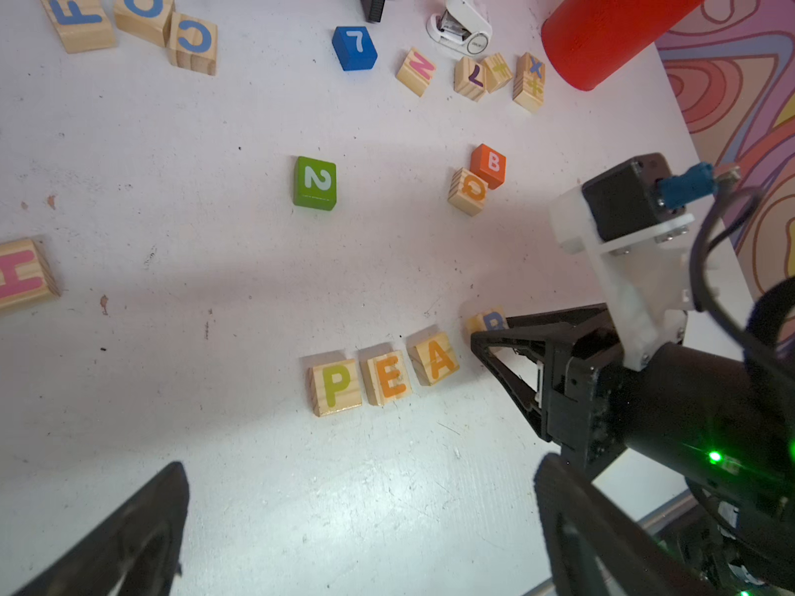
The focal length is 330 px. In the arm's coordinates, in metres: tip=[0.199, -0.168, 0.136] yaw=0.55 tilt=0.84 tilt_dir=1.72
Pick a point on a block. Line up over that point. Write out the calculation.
Block: pixel (433, 361)
Where the gripper would land: (267, 436)
Gap right in the picture: about 0.115 m
Gap up in the picture: about 0.043 m
Picture right, in the arm's axes = (cos(yaw), sin(yaw)) = (cos(0.55), sin(0.55)) = (0.853, 0.523)
Picture up, in the arm's axes = (-sin(yaw), cos(yaw)) = (-0.523, 0.853)
Move = gap right * picture right + gap up * picture up = 0.115 * (0.853, 0.523) + 0.043 * (-0.523, 0.853) = (0.076, 0.097) m
New position = tip + move = (0.199, -0.168) + (0.076, 0.097) = (0.275, -0.071) m
Distance to move = sqrt(0.076^2 + 0.097^2) = 0.123 m
Lined up already (within 0.02 m)? 0.123 >= 0.02, so no
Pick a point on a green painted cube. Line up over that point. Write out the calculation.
Green painted cube: pixel (314, 184)
Where the gripper would land: (267, 436)
Gap right in the picture: about 0.020 m
Gap up in the picture: about 0.159 m
Picture right, in the arm's axes = (cos(yaw), sin(yaw)) = (cos(0.55), sin(0.55)) = (0.853, 0.523)
Picture up, in the arm's axes = (-sin(yaw), cos(yaw)) = (-0.523, 0.853)
Move = gap right * picture right + gap up * picture up = 0.020 * (0.853, 0.523) + 0.159 * (-0.523, 0.853) = (-0.066, 0.146) m
New position = tip + move = (0.199, -0.168) + (-0.066, 0.146) = (0.133, -0.022) m
Distance to move = sqrt((-0.066)^2 + 0.146^2) = 0.160 m
Lined up already (within 0.02 m)? 0.160 >= 0.02, so no
